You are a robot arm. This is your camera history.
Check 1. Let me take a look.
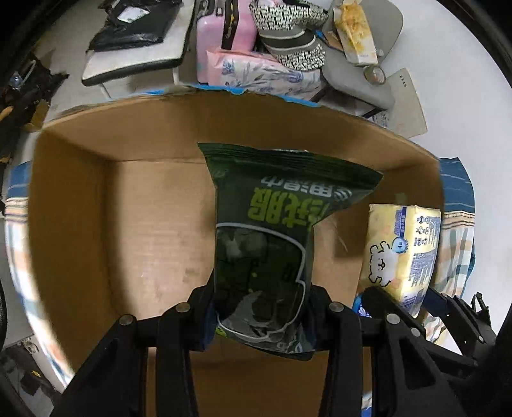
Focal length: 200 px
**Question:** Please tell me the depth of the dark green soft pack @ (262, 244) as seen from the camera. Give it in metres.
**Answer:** 0.081

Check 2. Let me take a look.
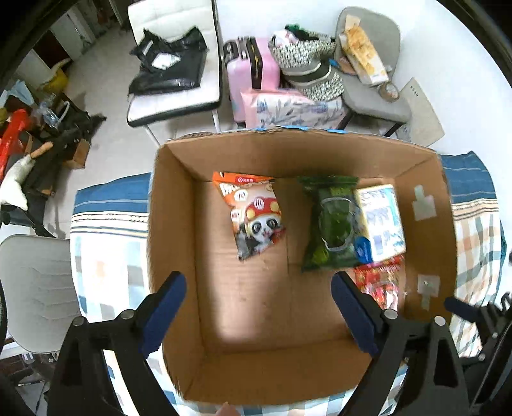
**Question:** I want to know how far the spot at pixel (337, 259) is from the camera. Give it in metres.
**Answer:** 0.215

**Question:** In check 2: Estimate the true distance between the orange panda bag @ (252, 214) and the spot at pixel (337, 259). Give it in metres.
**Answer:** 0.112

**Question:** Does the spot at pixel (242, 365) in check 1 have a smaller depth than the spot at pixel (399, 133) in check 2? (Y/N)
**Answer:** Y

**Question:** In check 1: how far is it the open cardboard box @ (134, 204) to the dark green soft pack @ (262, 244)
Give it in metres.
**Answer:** 0.153

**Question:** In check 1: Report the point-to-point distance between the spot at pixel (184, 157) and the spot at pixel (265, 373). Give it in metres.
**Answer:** 0.249

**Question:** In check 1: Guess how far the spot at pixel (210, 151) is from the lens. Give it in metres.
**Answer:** 0.081

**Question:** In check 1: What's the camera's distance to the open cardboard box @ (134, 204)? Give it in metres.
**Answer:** 0.166

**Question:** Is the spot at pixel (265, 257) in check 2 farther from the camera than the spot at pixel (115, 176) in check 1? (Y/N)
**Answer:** Y

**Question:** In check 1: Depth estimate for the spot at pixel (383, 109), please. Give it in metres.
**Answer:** 0.690

